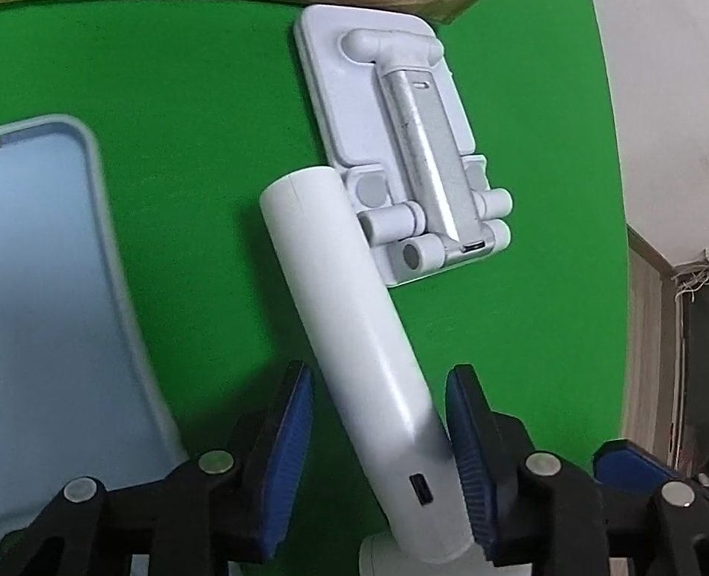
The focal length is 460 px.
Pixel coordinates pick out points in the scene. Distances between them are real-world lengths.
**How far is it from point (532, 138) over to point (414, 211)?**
12 centimeters

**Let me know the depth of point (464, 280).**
It's roughly 17 centimeters from the lens.

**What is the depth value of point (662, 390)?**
It's about 172 centimeters away.

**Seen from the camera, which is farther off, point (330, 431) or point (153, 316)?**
Point (330, 431) is deeper.

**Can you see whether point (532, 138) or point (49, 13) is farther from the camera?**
Point (532, 138) is further away.

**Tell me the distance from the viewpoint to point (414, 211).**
Estimated at 14 centimeters.

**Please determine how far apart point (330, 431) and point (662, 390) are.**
Straight line: 217 centimeters.

